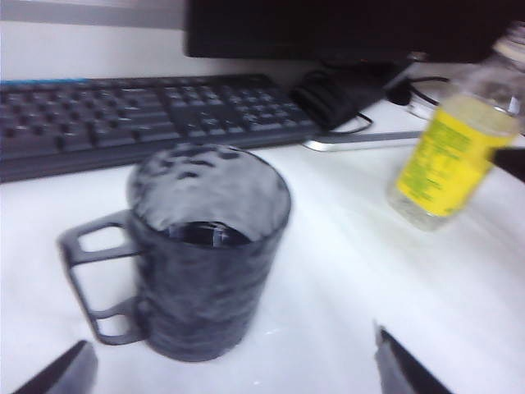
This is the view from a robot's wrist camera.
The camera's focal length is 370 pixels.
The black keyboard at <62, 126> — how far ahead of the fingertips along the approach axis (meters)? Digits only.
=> 0.236
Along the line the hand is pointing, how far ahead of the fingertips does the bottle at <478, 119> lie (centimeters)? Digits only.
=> 20.3
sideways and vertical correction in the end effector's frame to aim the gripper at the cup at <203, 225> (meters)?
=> left 0.033 and down 0.046
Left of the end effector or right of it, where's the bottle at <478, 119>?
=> right
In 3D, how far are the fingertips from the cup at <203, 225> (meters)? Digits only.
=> 0.139
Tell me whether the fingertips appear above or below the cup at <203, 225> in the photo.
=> below
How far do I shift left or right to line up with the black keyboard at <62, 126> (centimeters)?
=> left 16.5
